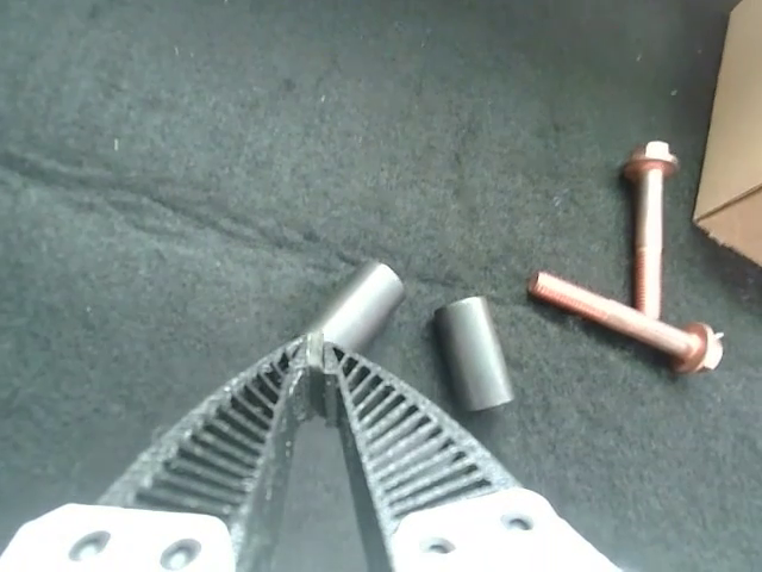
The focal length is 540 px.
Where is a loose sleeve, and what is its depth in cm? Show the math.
Pixel: (361, 305)
Edge pixels: (340, 292), (381, 327)
Span in pixels = sqrt((381 - 340)^2 + (327 - 292)^2) = 54 px
Real span ≈ 1.6 cm
Depth = focal length * real span / span in pixels = 540 * 1.6 / 54 = 16.0 cm
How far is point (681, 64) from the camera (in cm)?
25.1
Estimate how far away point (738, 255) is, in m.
0.217
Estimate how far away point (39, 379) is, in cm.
13.9
